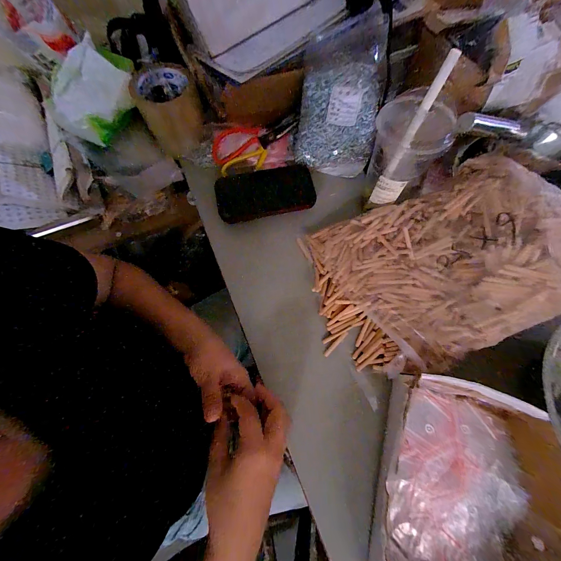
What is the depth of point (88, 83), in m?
0.35
